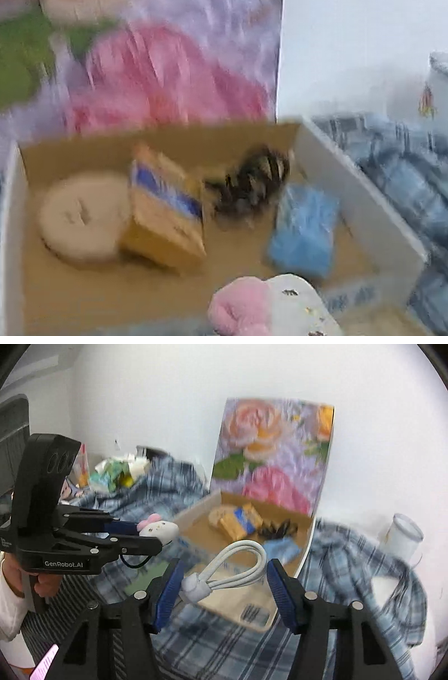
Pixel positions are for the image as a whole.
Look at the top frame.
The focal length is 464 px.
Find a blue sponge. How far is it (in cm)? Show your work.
Position in the image: (305, 229)
Opposite edges: (274, 223), (333, 239)
Span in pixels = √((333 - 274)² + (239 - 223)²) = 61 px
Actual span ≈ 3.9 cm
Depth = focal length × actual span / span in pixels = 464 × 3.9 / 61 = 29.7 cm
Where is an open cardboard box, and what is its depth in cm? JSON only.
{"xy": [18, 206], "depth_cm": 27.2}
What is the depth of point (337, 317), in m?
0.264
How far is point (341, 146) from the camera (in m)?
0.414
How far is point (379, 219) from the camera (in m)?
0.314
